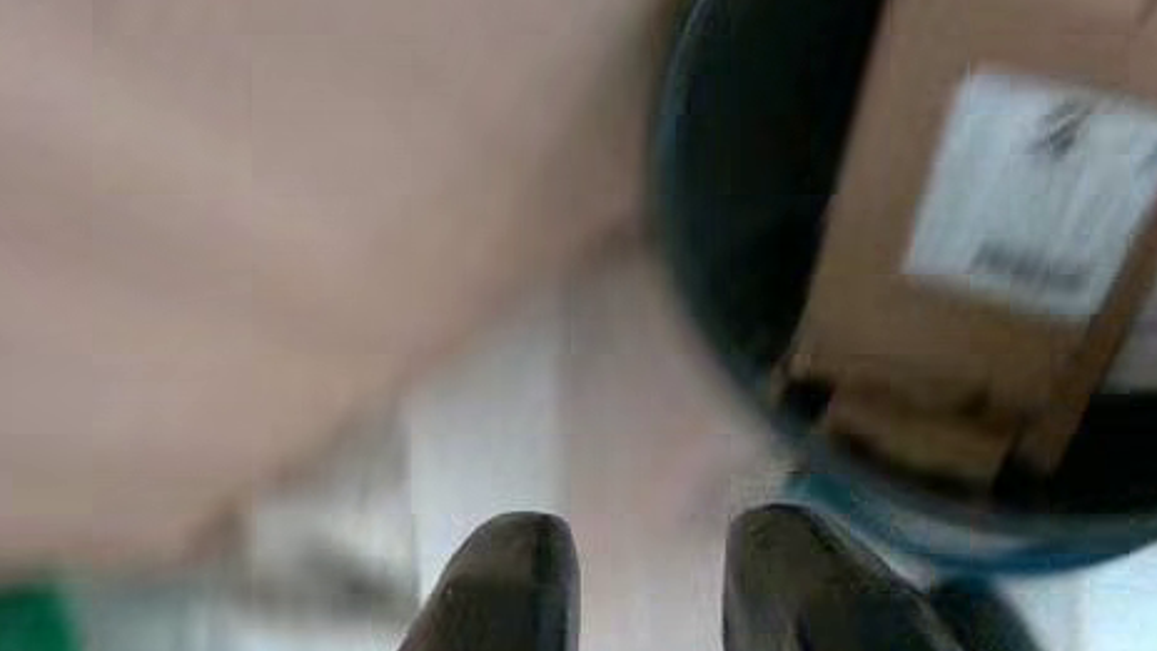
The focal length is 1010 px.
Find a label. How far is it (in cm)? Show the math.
Position in the image: (1051, 173)
Edge pixels: (1018, 307), (1080, 89)
Apparent size = sqrt((1080 - 1018)**2 + (307 - 89)**2) = 227 px
Real size ~ 8.9 cm
Depth = focal length * real size / apparent size = 1010 * 8.9 / 227 = 39.6 cm
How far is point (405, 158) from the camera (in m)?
0.40
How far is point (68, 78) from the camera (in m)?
0.27
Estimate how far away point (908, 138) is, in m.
0.41
